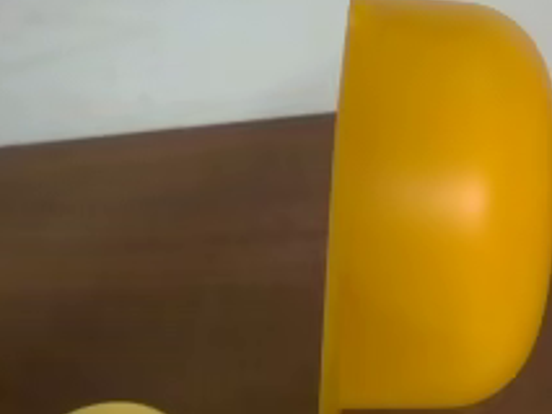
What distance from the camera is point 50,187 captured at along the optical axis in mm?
677

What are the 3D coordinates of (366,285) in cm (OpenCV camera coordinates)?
(1.1, 0.9, 10.0)

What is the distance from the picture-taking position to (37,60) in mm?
643

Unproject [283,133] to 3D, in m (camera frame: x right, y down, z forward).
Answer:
(0.007, -0.055, 0.625)

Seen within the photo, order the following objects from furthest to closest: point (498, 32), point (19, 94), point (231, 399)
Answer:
point (19, 94), point (231, 399), point (498, 32)

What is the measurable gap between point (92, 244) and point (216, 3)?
0.639 ft

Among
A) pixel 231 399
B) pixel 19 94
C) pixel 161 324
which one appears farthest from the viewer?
pixel 19 94

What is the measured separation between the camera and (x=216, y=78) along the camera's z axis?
0.618 metres

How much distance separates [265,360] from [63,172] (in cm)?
27.1

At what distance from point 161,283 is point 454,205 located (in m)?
0.485

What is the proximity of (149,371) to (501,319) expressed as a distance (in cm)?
44.8

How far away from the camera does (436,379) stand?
0.102m

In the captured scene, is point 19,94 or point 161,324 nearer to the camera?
point 161,324

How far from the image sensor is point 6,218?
0.669 m

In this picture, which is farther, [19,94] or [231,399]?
[19,94]

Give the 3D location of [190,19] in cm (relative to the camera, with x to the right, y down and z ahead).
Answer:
(-5.8, -12.9, 57.9)

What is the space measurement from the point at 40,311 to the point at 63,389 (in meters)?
0.072

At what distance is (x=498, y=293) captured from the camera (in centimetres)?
9.9

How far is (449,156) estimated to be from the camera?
0.321ft

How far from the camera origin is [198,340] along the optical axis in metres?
0.529

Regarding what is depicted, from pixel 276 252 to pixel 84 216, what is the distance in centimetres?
16.8

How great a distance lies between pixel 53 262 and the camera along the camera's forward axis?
620 mm
